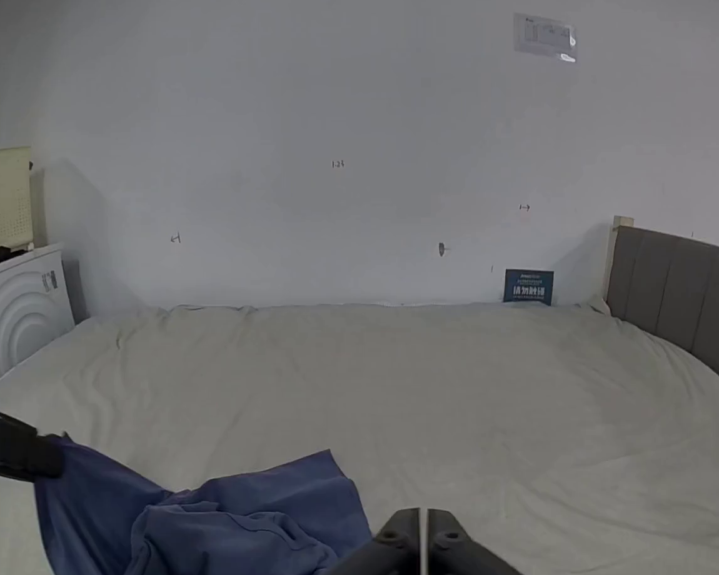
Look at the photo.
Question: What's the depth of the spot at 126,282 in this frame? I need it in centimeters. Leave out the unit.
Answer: 133.9

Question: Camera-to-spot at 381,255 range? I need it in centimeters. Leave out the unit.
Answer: 117.5

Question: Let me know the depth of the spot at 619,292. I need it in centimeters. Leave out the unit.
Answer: 88.9

